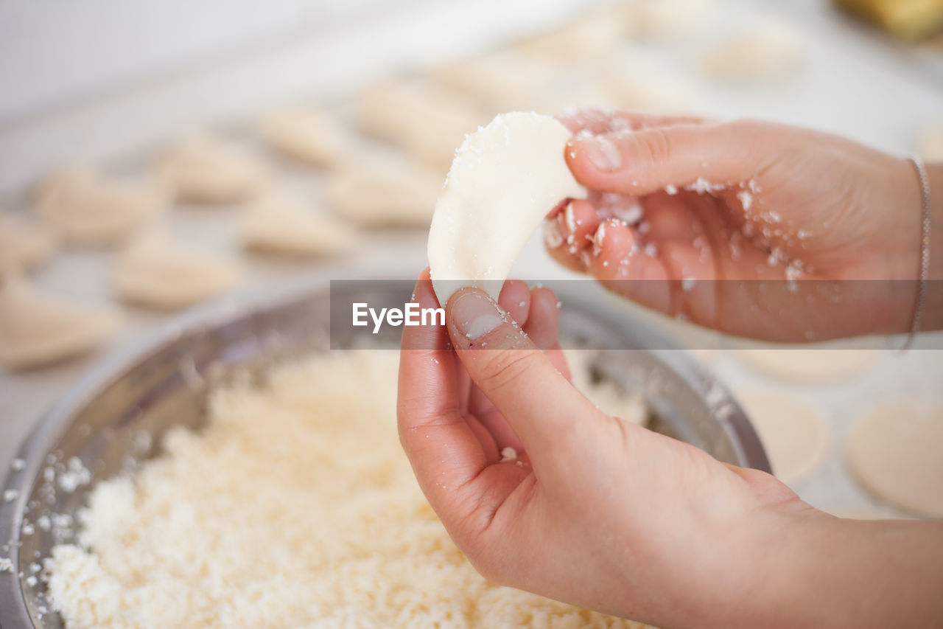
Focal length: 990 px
point (178, 458) vs point (445, 227) nearer: point (445, 227)
larger camera distance point (782, 326) or point (654, 176): point (782, 326)
the silver chain bracelet camera distance: 302 mm
